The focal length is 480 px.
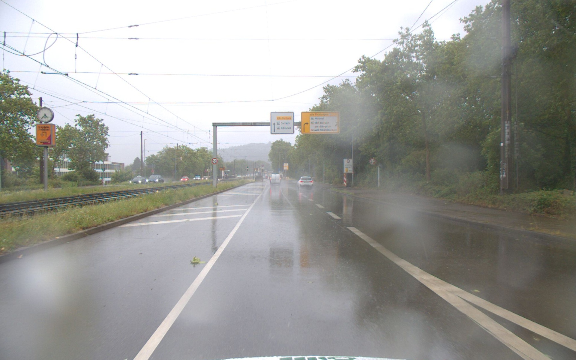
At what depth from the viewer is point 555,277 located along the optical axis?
25.0ft

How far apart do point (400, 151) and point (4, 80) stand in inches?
1805

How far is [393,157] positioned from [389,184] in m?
3.55

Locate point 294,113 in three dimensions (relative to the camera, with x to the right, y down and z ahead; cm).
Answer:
(14, -573, 4592)

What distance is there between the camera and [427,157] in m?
33.6

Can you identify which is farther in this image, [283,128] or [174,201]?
[283,128]

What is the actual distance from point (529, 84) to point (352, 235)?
860 inches

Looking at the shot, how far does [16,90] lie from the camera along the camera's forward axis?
187 ft

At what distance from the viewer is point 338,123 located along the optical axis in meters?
45.9

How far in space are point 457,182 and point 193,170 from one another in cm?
2574

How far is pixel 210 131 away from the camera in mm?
45588

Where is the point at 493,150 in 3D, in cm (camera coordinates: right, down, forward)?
(990, -126, 2389)

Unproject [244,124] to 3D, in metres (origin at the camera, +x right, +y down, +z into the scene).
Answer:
(-4.59, -4.81, 46.06)

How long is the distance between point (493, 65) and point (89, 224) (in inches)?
1197

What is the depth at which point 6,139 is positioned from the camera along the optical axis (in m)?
52.9

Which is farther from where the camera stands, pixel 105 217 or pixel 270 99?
pixel 270 99

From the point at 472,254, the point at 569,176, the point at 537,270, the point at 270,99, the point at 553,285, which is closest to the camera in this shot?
the point at 553,285

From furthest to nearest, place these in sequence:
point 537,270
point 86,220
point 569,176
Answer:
point 569,176, point 86,220, point 537,270

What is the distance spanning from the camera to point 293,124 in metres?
45.9

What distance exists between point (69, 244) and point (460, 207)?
1659cm

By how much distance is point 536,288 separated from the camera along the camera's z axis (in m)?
6.83

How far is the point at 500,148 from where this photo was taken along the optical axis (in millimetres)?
23663
